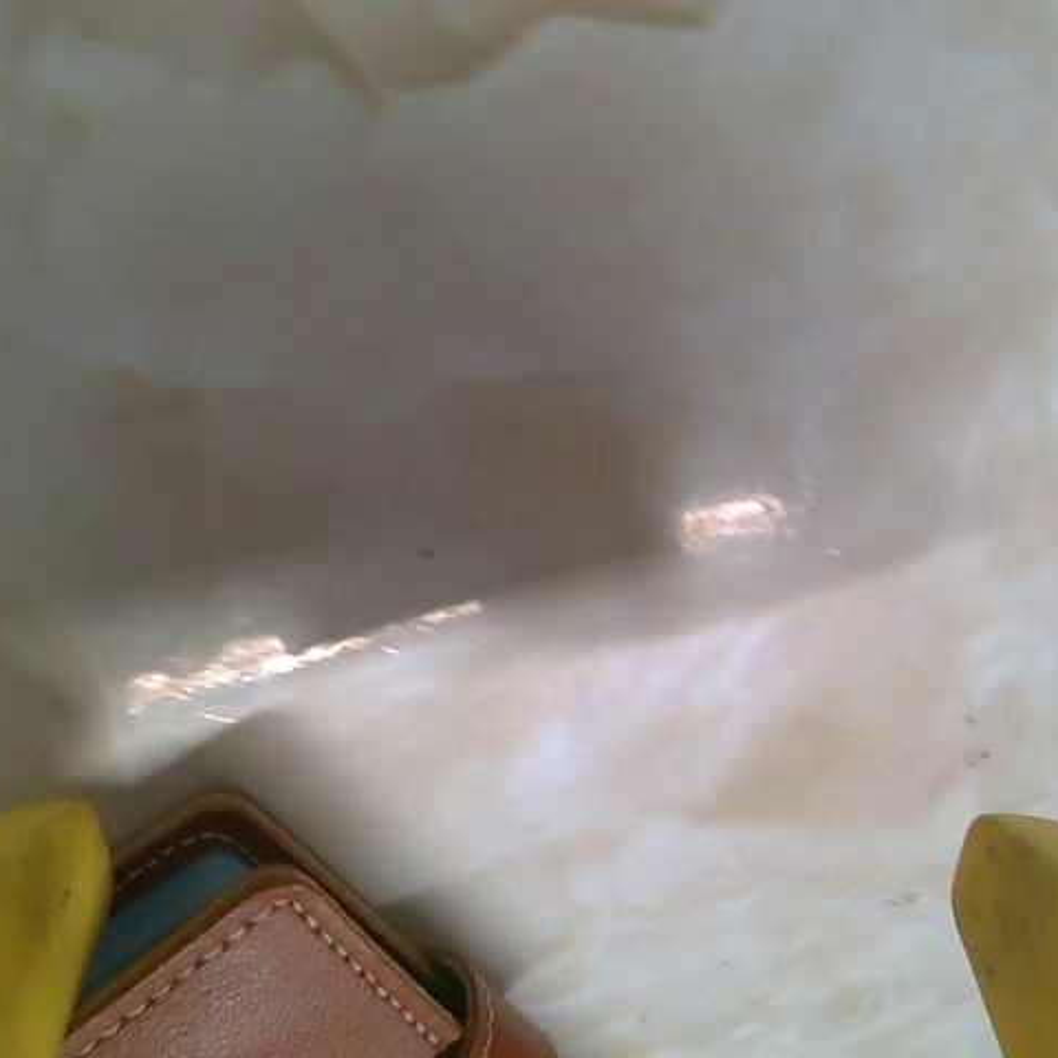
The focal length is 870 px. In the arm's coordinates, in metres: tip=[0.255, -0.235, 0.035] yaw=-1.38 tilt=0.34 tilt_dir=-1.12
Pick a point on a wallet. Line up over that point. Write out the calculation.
Wallet: pixel (285, 968)
Going straight down, the gripper lands at: (478, 742)
Gap right in the image: about -0.027 m
Gap up in the image: about -0.014 m
Image right, in the arm's axes = (cos(yaw), sin(yaw)) = (cos(-1.38), sin(-1.38)) = (0.190, -0.982)
Image up, in the arm's axes = (-sin(yaw), cos(yaw)) = (0.982, 0.190)
Move = gap right * image right + gap up * image up = -0.027 * (0.190, -0.982) + (-0.014) * (0.982, 0.190) = (-0.019, 0.024) m
Target = tip + move = (0.255, -0.235) + (-0.019, 0.024) = (0.236, -0.211) m
Length of the move = sqrt((-0.019)^2 + 0.024^2) = 0.031 m
Lined up to begin with (within 0.02 m)? 0.031 >= 0.02, so no
